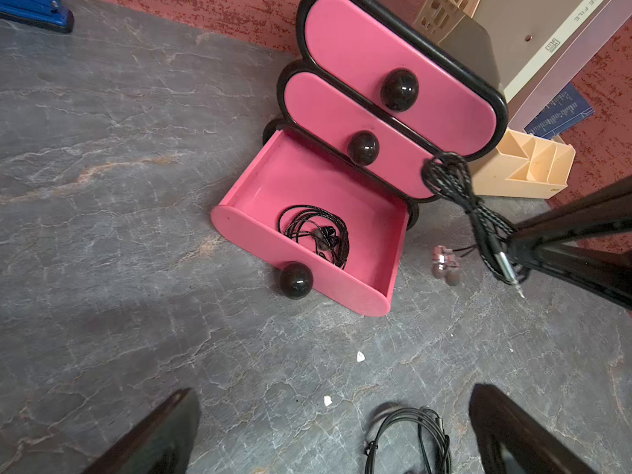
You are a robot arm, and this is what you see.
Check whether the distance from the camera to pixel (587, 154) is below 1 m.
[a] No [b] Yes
b
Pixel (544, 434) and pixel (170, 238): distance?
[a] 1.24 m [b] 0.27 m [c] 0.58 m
b
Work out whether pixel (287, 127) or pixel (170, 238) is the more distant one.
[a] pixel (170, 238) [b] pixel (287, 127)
b
